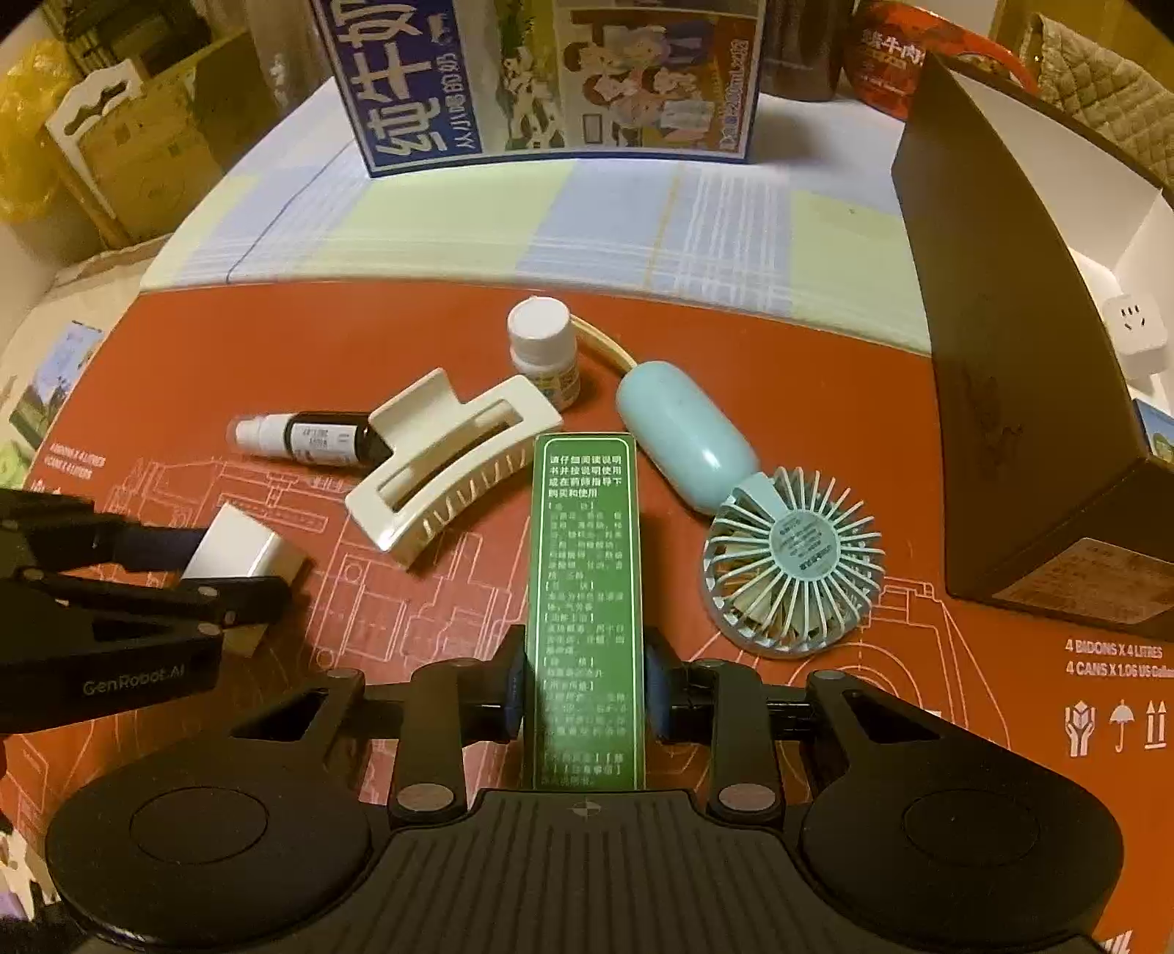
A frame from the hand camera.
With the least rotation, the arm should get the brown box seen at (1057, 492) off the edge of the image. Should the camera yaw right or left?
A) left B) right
A
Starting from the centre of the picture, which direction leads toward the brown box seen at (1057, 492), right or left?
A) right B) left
A
